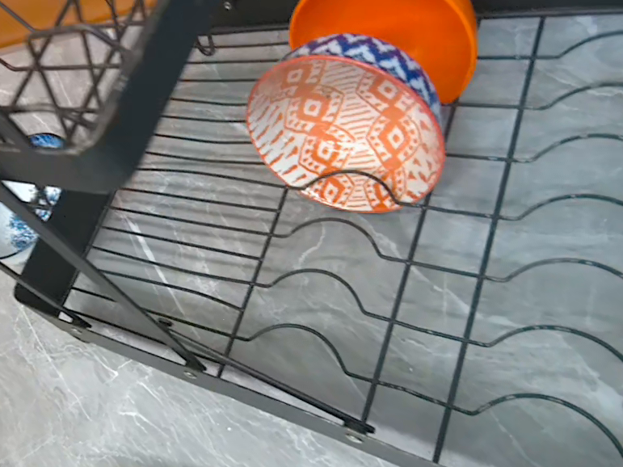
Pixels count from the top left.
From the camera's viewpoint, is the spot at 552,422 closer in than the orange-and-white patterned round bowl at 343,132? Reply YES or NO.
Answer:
YES
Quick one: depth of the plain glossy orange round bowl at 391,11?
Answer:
Roughly 0.365 metres from the viewpoint.
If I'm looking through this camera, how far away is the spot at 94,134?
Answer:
About 0.126 metres from the camera.
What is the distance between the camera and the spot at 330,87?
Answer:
Around 0.371 metres.
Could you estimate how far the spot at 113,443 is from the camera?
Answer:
Maybe 0.354 metres.
